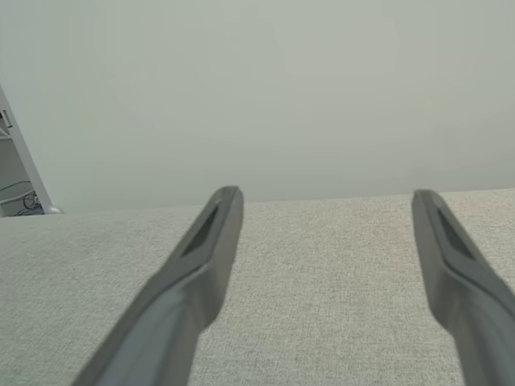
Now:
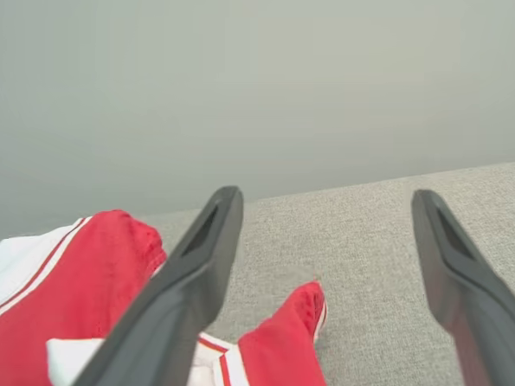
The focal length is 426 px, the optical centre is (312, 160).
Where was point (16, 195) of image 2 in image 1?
[164, 178]
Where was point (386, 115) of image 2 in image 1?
[494, 132]
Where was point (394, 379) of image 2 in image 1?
out of view
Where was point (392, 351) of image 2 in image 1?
out of view
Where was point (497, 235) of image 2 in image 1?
out of view
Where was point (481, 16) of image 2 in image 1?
out of view
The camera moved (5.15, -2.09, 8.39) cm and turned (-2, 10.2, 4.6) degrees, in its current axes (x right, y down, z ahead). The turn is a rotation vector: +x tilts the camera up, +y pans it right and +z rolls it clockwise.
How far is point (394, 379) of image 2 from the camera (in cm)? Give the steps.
In image 1: out of view, so can't triangulate
Depth: about 22.3 cm
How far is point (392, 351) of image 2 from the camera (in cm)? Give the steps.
In image 1: out of view, so can't triangulate
Depth: about 23.9 cm
